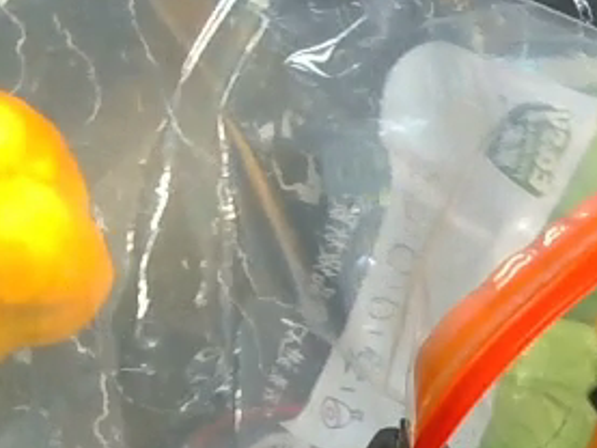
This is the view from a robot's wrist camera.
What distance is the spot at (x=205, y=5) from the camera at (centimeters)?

36.2 cm

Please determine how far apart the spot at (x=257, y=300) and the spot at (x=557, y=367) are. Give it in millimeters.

125 mm

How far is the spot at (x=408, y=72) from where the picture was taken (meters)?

0.400 m

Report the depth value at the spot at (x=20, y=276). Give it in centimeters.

27.5 cm

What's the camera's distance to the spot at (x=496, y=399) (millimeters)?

312 mm

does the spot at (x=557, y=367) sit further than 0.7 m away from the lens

No

